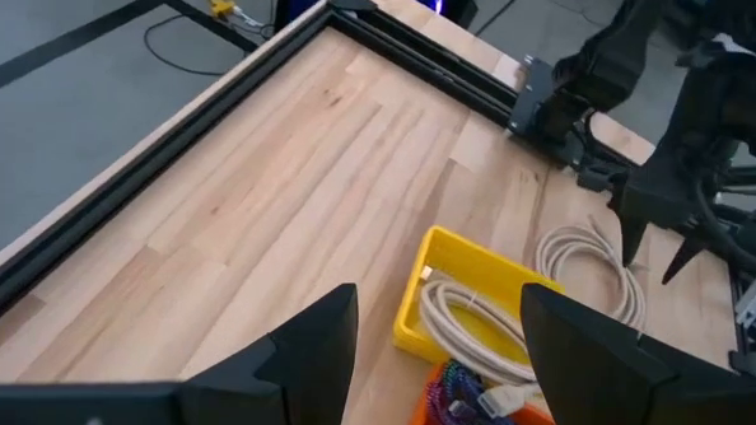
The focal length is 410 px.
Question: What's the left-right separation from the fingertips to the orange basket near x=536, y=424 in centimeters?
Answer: It comes to 9.8 cm to the right.

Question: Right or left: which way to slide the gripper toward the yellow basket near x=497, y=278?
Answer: Easy: right.

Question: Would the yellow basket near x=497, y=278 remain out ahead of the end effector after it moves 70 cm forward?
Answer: nope

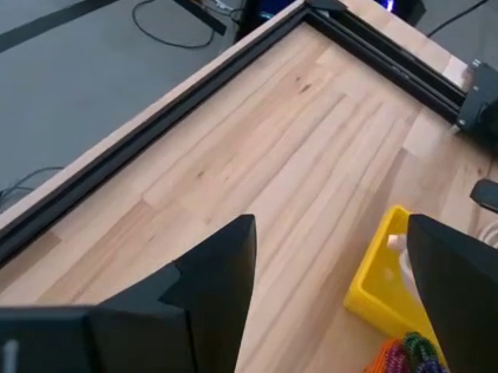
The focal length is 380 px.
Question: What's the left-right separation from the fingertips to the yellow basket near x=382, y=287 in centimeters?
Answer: It comes to 8.0 cm to the right.

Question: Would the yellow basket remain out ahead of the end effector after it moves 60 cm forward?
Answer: nope

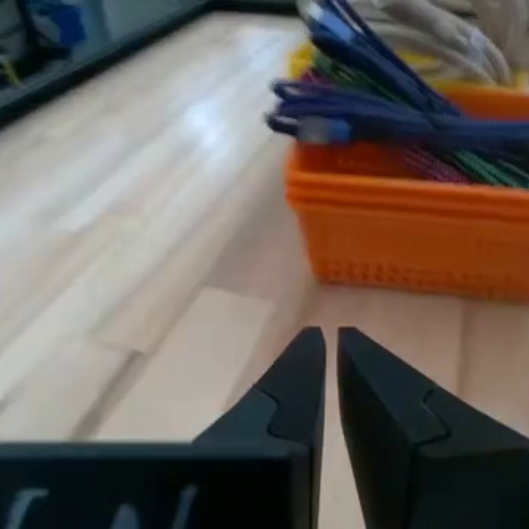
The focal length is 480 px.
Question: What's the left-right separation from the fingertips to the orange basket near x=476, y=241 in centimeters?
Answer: It comes to 7.5 cm to the right.

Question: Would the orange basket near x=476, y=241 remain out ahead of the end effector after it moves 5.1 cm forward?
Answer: yep

